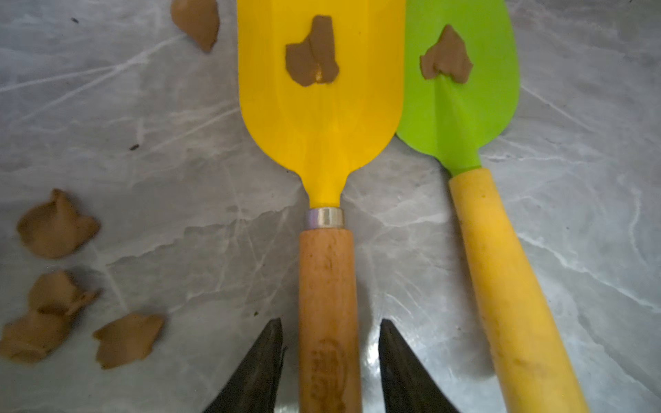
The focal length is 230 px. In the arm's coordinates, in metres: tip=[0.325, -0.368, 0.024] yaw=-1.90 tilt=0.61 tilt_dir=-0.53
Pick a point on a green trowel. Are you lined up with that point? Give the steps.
Green trowel: at (453, 116)
Going straight down, the gripper lands at: (329, 335)
Gap right in the picture ≈ 0.062 m
Gap up in the picture ≈ 0.092 m
Picture right, in the arm's axes = (cos(yaw), sin(yaw)) = (cos(-1.90), sin(-1.90)) = (-0.323, -0.946)
Picture up, in the arm's axes = (-sin(yaw), cos(yaw)) = (0.946, -0.323)
Move = gap right × picture right + gap up × picture up = 0.062 × (-0.323, -0.946) + 0.092 × (0.946, -0.323) = (0.067, -0.088) m
Target = tip + move = (0.325, -0.368) + (0.067, -0.088) = (0.392, -0.456) m
Length of the move = √(0.067² + (-0.088)²) = 0.111 m
Lined up (within 0.02 m)? 0.111 ≥ 0.02, so no
